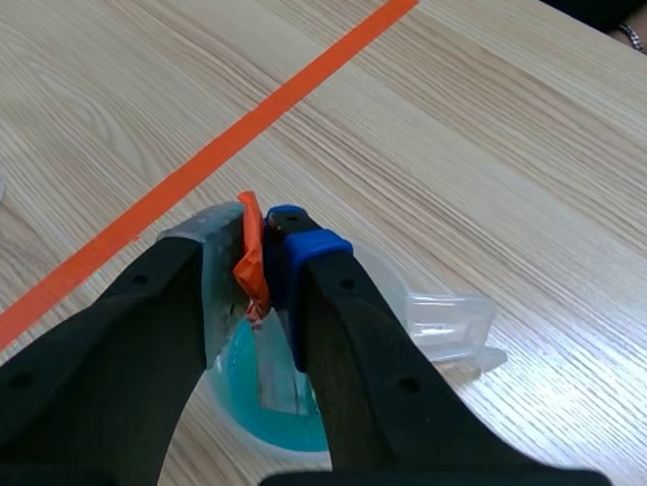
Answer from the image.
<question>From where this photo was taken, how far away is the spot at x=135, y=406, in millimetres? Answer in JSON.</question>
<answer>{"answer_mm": 82}</answer>
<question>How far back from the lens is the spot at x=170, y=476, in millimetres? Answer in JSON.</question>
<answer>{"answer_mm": 271}</answer>
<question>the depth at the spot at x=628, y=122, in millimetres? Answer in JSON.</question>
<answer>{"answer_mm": 356}</answer>
